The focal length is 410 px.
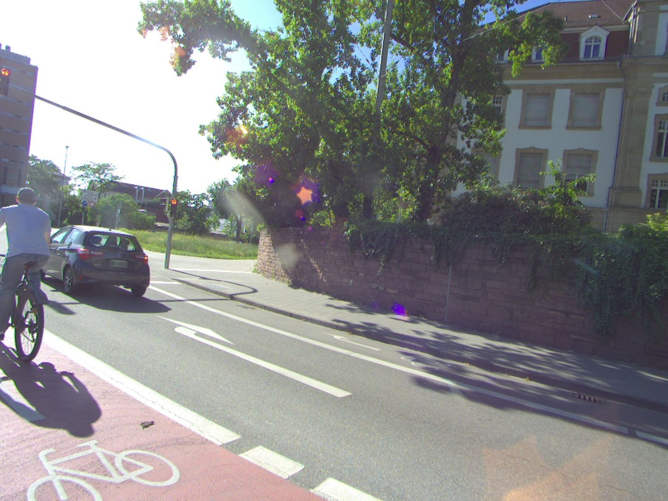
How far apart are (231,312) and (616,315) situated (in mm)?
8516

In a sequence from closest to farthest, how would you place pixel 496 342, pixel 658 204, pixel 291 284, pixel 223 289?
pixel 496 342, pixel 223 289, pixel 291 284, pixel 658 204

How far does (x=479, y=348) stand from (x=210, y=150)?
1070 centimetres

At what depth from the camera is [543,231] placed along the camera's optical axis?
10094 mm

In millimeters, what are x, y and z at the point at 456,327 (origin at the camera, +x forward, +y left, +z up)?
(10725, -3203, -1942)

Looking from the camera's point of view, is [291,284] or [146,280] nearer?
[146,280]

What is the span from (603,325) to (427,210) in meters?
11.1

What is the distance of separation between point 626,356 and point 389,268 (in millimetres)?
6242

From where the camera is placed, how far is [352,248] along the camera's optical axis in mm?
13767

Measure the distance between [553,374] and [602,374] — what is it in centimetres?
114

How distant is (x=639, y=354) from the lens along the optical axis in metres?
8.51

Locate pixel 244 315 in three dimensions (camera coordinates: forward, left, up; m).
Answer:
(9.69, 2.11, -1.47)

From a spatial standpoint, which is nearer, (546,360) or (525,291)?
(546,360)

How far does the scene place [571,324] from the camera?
9.24 m

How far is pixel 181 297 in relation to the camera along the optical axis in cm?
1120

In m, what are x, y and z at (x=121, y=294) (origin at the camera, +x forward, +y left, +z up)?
(10.17, 5.27, -1.05)

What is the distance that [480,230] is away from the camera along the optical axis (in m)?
10.8

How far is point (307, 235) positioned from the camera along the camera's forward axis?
16515 mm

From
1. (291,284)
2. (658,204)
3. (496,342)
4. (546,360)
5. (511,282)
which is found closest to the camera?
(546,360)

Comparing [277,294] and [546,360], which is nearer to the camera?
[546,360]

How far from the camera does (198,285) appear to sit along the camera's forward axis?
13.9 meters

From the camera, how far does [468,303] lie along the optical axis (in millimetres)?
10799

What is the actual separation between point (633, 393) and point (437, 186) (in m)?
11.6
